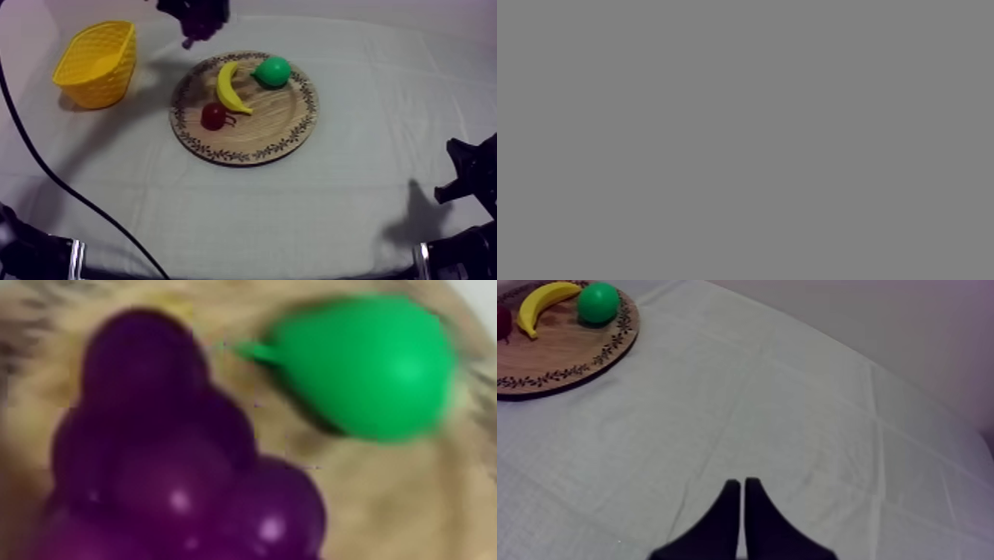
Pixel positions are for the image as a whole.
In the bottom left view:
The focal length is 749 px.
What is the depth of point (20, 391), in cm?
35.2
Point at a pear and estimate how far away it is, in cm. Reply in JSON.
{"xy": [365, 365], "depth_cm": 33.2}
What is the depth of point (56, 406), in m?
0.355
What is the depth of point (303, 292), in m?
0.375
